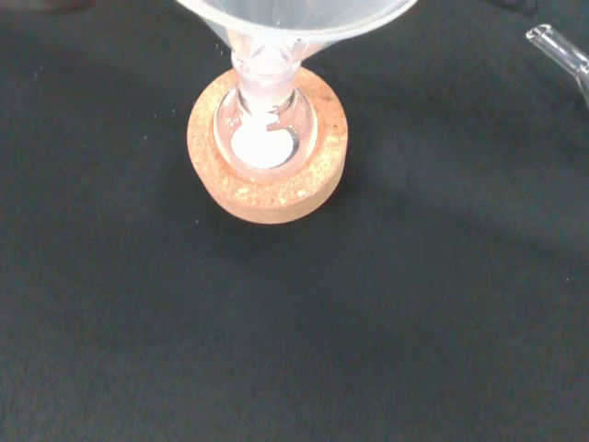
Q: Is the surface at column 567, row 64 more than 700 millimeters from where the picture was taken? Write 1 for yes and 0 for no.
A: 0
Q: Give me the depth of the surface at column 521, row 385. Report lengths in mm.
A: 267 millimeters
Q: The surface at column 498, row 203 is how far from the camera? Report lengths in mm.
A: 292 millimeters
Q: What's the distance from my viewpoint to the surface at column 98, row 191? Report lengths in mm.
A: 297 millimeters
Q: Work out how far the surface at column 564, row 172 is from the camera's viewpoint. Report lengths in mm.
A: 296 millimeters
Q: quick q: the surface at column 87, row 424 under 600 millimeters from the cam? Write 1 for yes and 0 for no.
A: 1
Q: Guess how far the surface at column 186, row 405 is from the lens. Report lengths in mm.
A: 267 millimeters
